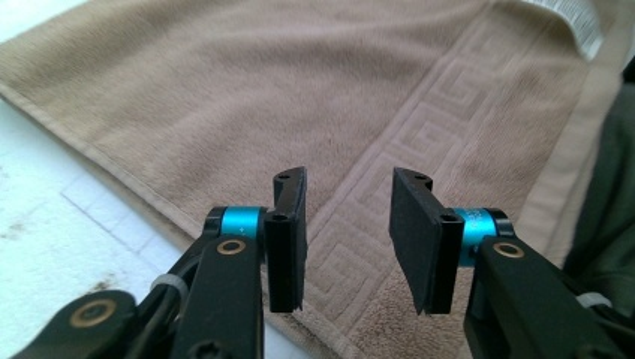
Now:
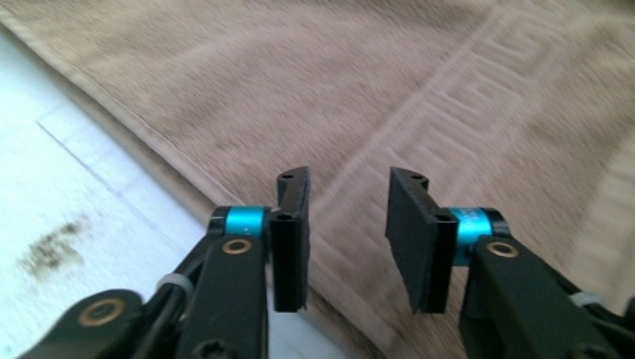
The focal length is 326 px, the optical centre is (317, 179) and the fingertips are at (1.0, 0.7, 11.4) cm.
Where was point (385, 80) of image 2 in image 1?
[348, 133]
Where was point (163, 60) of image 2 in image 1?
[161, 130]
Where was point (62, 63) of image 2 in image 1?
[77, 141]
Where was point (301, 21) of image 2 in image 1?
[275, 82]
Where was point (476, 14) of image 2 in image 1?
[424, 66]
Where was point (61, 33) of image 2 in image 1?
[72, 112]
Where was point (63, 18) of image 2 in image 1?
[72, 97]
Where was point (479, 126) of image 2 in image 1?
[427, 170]
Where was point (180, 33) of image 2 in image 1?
[173, 103]
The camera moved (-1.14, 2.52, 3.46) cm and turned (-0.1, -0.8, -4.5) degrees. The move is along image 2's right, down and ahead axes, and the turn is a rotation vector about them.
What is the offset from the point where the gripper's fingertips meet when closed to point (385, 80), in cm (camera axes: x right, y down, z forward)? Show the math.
Same point in image 1: (348, 133)
Lens distortion: small
With the camera's turn undone = (348, 133) rotated by (0.1, 0.8, 4.5) degrees = (356, 135)
Parallax in y = 135 - 80 = 55 px
Pixels from centre = 135 - 179 = -44 px
Depth = (focal length * move down - pixels from centre * move ahead) / parallax = (326 * 2.52 - (-44) * 3.46) / 55 = (821.52 - (-152.24)) / 55 = 973.76 / 55 = 17.7 cm
Right of the camera = (x - centre x) * depth / focal length = (385 - 317) * 17.7 / 326 = 3.7 cm
Down from the camera = (y - centre y) * depth / focal length = (80 - 179) * 17.7 / 326 = -5.4 cm
Offset = (right, down, depth) - fingertips = (3.7, -5.4, 17.7) - (1.0, 0.7, 11.4) = (2.7, -6.1, 6.3) cm
Between the fingers? no
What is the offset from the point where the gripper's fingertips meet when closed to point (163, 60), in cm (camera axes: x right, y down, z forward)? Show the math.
Same point in image 1: (161, 130)
Lens distortion: small
With the camera's turn undone = (161, 130) rotated by (0.1, 0.8, 4.5) degrees = (171, 118)
Parallax in y = 118 - 60 = 58 px
Pixels from centre = 118 - 179 = -61 px
Depth = (focal length * move down - pixels from centre * move ahead) / parallax = (326 * 2.52 - (-61) * 3.46) / 58 = (821.52 - (-211.06)) / 58 = 1032.58 / 58 = 17.8 cm
Right of the camera = (x - centre x) * depth / focal length = (163 - 317) * 17.8 / 326 = -8.4 cm
Down from the camera = (y - centre y) * depth / focal length = (60 - 179) * 17.8 / 326 = -6.5 cm
Offset = (right, down, depth) - fingertips = (-8.4, -6.5, 17.8) - (1.0, 0.7, 11.4) = (-9.4, -7.2, 6.4) cm
Between the fingers? no
